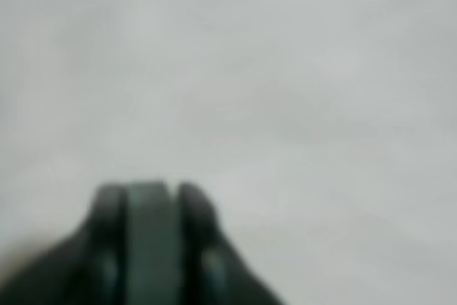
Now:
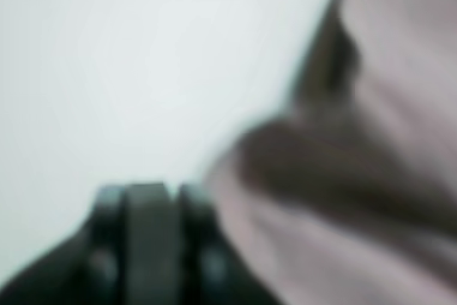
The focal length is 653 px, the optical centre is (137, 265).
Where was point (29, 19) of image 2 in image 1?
out of view
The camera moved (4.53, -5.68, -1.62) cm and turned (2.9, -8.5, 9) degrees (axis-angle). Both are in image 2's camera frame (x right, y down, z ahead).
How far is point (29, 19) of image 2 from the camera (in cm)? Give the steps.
Same point in image 1: out of view, so can't triangulate
Depth ≈ 15.9 cm
